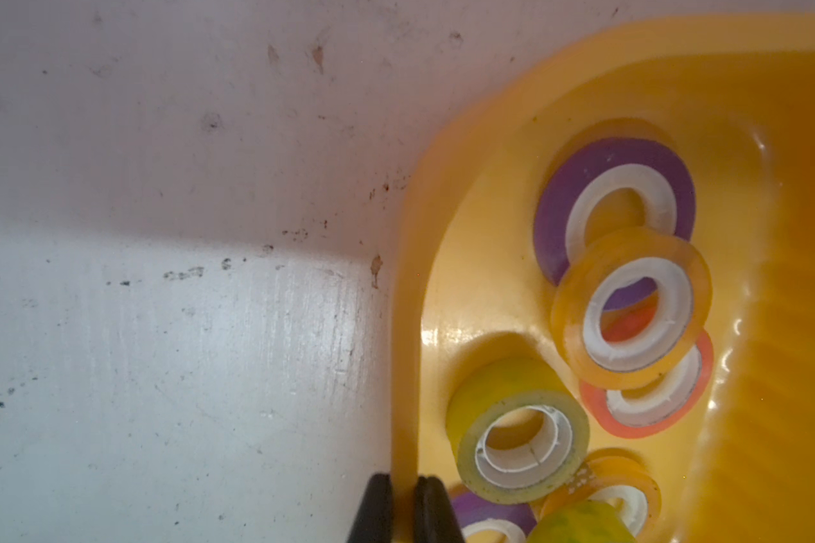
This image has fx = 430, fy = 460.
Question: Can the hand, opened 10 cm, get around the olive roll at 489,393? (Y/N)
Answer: Y

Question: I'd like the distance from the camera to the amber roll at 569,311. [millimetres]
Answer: 146 mm

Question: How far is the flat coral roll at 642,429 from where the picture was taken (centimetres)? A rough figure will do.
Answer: 18 cm

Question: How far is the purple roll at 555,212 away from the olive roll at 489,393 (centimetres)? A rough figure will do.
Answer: 6 cm

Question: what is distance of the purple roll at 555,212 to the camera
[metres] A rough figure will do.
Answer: 0.14 m

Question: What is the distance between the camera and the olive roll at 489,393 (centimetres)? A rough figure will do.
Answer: 15 cm

